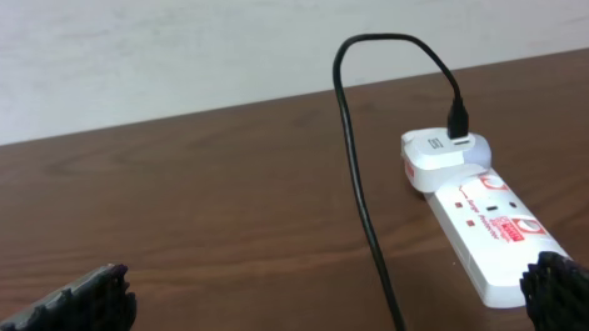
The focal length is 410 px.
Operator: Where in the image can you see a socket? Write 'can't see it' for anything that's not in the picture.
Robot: (489,229)
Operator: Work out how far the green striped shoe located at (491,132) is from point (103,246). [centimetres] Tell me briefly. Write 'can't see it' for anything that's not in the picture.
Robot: can't see it
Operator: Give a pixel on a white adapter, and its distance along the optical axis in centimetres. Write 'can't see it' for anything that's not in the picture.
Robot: (445,154), 32.1cm
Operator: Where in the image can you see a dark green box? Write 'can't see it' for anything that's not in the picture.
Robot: can't see it
